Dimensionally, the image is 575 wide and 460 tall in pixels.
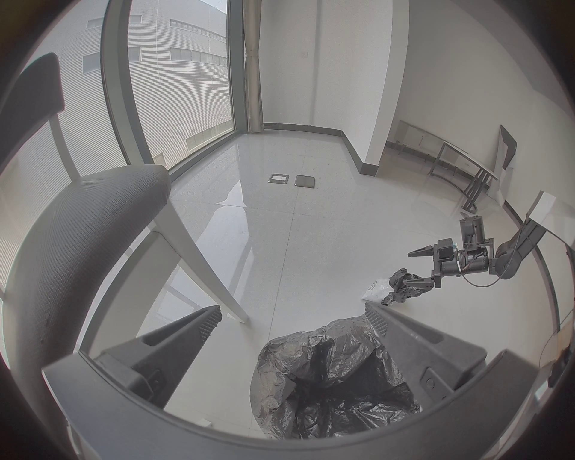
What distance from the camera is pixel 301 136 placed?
1.743 m

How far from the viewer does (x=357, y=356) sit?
0.566 feet

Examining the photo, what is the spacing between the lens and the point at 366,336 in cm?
18.8

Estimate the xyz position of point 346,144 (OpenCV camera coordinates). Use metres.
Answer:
(0.684, -1.006, 1.594)

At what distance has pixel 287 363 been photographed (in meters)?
0.171

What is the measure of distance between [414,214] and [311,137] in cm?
149.0

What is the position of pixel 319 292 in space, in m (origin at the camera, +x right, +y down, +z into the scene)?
(0.106, 0.200, 0.484)

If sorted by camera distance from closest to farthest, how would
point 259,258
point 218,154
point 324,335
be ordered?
point 324,335 < point 259,258 < point 218,154

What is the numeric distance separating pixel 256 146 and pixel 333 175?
863mm

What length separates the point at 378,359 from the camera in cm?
16.9

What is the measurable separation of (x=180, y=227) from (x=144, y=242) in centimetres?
3.8

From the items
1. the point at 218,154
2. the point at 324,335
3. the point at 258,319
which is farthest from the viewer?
the point at 218,154

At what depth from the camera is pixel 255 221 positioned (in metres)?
0.696

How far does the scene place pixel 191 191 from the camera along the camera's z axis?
85.1 cm

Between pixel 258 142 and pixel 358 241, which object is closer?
pixel 358 241

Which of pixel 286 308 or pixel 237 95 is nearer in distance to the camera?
pixel 286 308

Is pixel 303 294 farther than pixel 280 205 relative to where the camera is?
No

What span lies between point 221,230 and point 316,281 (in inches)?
17.82

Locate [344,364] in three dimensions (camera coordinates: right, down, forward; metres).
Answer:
(0.082, 0.193, 0.173)

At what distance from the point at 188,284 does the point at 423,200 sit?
1487 mm

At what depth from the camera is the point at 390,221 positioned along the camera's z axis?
73.6 centimetres

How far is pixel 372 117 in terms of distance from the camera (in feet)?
2.871

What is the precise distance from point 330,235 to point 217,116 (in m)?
1.743
